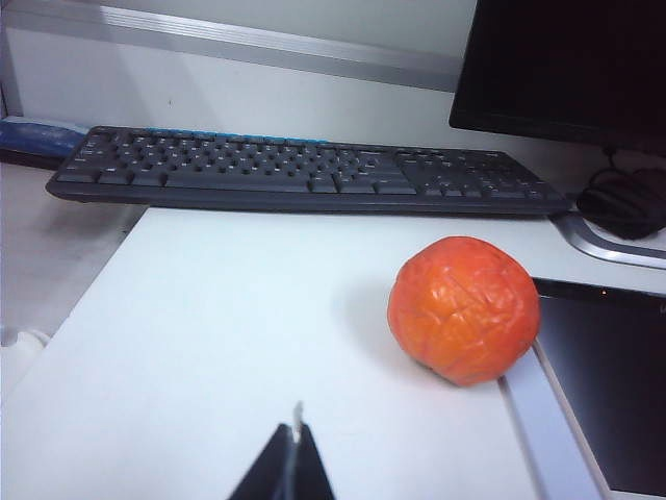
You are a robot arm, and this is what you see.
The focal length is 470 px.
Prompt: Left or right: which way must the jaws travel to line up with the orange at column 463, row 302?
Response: right

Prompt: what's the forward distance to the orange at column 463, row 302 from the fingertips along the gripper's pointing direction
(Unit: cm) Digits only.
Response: 11.5

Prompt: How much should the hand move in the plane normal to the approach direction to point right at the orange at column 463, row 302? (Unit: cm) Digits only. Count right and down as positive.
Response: 6.4, 4.7

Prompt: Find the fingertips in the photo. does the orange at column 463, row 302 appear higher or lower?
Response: higher

